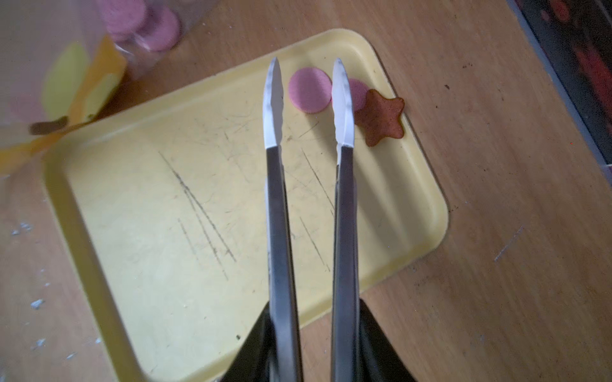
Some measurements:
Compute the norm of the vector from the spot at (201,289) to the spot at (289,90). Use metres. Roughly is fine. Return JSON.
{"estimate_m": 0.19}

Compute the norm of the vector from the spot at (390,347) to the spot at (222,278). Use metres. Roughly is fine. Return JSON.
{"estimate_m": 0.16}

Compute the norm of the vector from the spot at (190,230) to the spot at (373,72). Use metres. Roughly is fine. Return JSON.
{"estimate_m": 0.23}

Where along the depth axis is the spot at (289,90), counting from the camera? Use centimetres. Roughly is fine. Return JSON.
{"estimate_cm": 21}

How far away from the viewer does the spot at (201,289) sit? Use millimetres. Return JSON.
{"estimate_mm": 185}

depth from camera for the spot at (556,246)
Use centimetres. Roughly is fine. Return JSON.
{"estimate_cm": 22}

